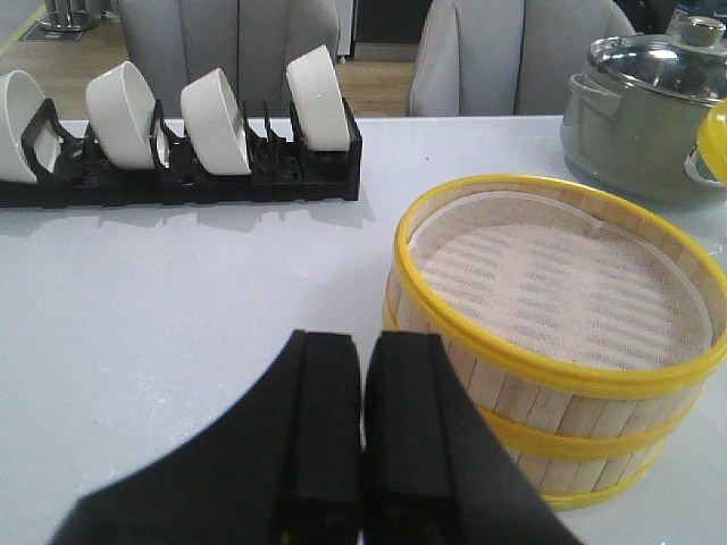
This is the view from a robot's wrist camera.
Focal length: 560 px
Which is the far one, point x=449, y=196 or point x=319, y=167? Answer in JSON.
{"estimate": "point x=319, y=167"}
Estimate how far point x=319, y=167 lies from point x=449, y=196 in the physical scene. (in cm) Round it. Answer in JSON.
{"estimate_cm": 26}
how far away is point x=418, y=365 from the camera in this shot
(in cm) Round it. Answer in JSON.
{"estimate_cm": 10}
